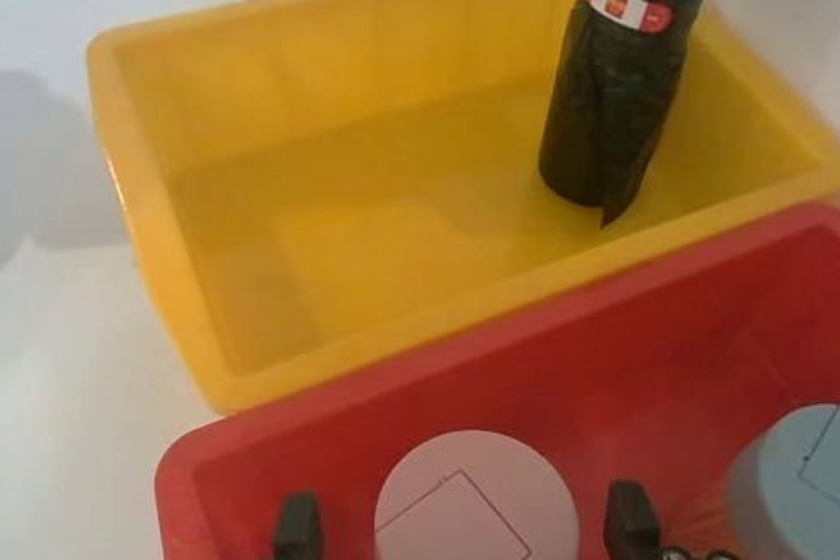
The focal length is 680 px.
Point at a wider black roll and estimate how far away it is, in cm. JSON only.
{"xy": [626, 45], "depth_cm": 23.6}
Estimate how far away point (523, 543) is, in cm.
15.7
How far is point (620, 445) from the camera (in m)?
0.254
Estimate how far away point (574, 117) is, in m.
0.270
